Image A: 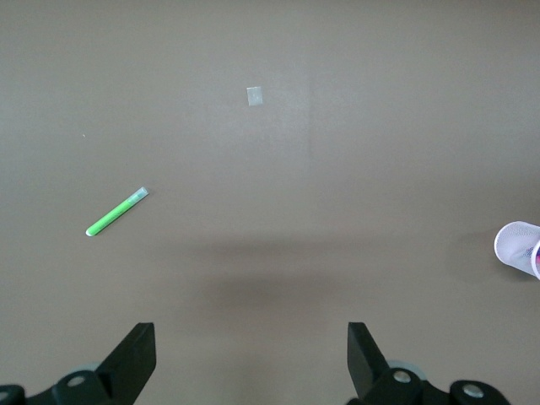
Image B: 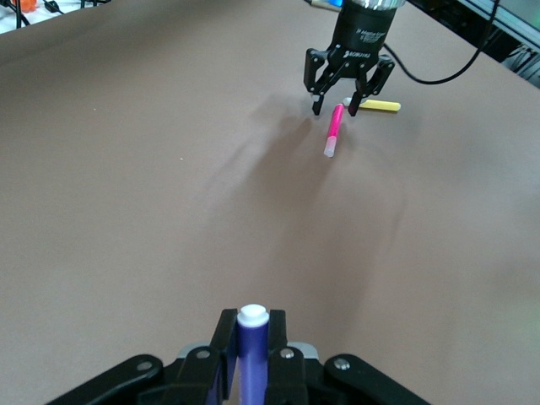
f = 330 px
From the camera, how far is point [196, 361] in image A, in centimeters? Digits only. 62
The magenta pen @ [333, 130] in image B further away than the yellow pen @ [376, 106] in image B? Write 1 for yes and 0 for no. 0
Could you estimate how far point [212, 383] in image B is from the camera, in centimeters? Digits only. 10
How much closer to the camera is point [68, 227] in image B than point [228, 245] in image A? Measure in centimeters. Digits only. 24
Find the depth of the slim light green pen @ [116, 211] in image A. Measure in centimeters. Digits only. 57
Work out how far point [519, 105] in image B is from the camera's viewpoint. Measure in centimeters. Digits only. 84
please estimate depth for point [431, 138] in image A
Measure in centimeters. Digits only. 55
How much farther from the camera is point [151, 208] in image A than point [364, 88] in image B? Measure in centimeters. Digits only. 8
